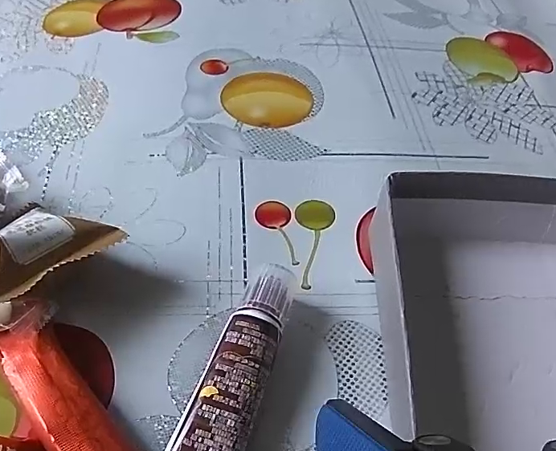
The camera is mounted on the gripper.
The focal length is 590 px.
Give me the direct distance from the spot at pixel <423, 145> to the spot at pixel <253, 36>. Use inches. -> It's about 5.6 inches.
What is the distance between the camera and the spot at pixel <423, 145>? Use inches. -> Depth: 13.0 inches.
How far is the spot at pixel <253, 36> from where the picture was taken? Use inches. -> About 15.5 inches from the camera.
